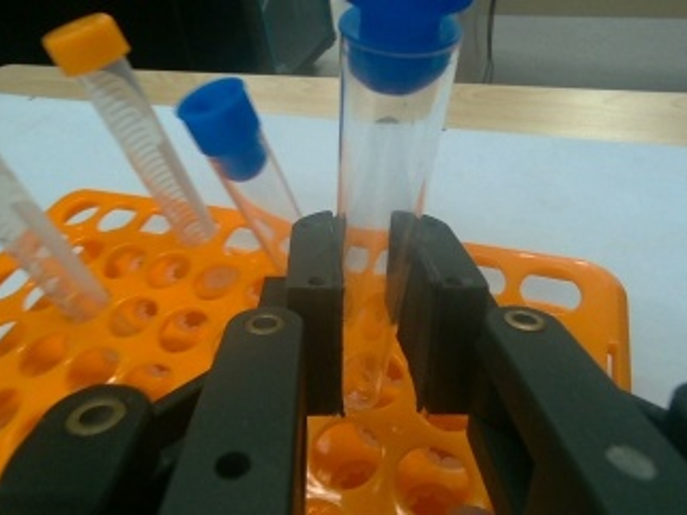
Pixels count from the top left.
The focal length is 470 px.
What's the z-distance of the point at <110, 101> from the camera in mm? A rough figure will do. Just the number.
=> 146
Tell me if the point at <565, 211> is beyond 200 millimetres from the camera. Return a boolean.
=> true
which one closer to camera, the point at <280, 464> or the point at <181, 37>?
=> point at <280, 464>
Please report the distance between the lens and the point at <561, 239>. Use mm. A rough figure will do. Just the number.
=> 226
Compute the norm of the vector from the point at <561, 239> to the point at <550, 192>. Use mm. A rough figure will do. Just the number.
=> 37
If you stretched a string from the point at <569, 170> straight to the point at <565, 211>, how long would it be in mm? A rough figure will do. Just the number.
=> 35
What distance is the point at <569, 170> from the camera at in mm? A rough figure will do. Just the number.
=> 261
